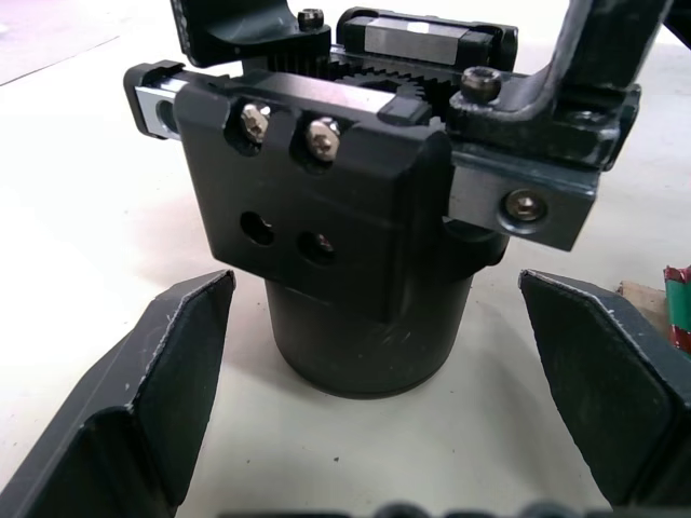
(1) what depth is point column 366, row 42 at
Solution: Approx. 80 mm.
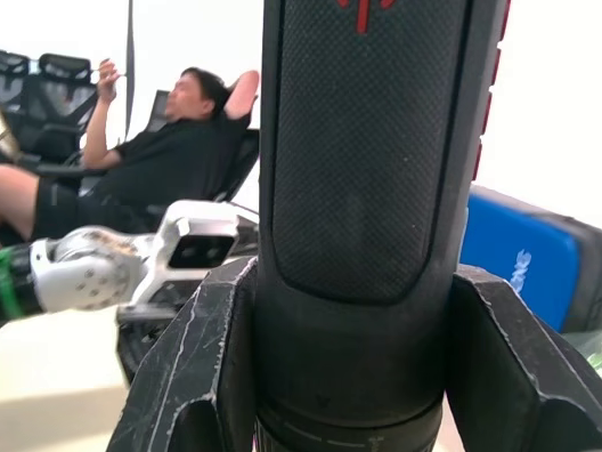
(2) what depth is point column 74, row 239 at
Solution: Approx. 354 mm.
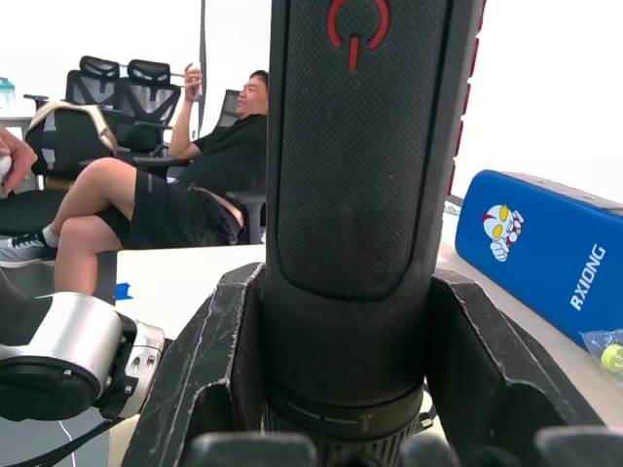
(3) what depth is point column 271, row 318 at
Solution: Approx. 74 mm.
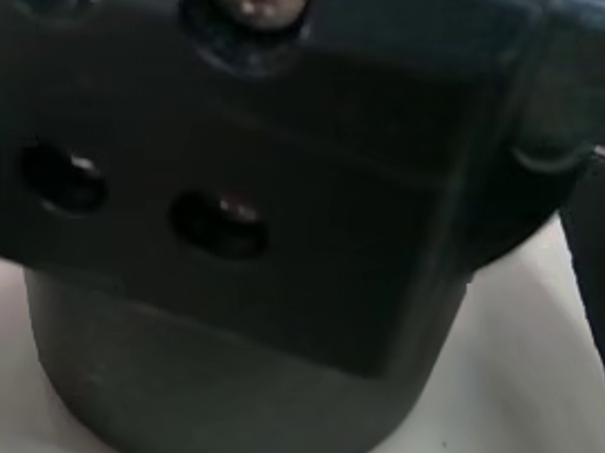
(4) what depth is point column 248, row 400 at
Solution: Approx. 81 mm.
